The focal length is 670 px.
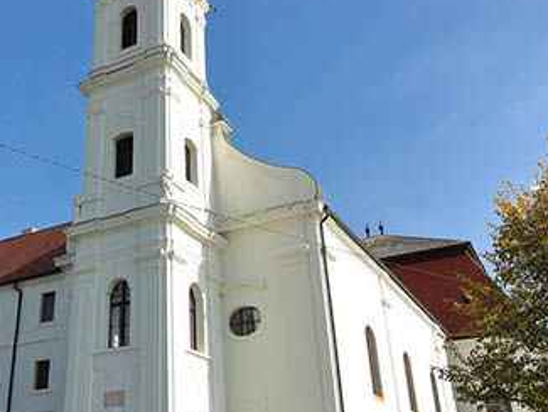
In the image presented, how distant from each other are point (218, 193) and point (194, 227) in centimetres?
339

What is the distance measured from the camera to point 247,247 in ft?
77.4

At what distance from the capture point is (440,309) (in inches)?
1598

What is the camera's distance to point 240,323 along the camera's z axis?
2268 cm

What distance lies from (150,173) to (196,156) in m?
2.95

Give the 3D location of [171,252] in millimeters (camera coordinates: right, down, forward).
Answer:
(-3201, 1406, 20243)

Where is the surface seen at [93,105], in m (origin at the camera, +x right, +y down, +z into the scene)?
(-6.73, -3.72, 24.06)

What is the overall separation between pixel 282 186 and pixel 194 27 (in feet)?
25.5

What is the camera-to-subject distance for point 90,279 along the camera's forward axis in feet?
68.4

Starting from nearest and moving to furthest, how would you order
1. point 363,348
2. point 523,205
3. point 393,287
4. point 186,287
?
point 523,205
point 186,287
point 363,348
point 393,287

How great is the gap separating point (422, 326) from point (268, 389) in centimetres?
1539

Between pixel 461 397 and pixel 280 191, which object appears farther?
pixel 280 191

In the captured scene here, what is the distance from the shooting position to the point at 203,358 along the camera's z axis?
20.8 metres

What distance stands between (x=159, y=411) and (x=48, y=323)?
34.6 ft

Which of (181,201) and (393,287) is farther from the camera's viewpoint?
(393,287)

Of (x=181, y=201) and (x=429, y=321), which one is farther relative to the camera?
(x=429, y=321)

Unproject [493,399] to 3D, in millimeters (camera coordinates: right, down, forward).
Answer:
(3591, 3261, 12334)

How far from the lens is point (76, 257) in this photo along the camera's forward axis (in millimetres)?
21203

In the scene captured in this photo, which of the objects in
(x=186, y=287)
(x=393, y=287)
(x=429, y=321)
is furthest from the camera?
(x=429, y=321)

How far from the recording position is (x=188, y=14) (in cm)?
2631

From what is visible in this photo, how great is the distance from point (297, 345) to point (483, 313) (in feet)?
32.2

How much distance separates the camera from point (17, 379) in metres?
26.0

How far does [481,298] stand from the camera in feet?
42.8
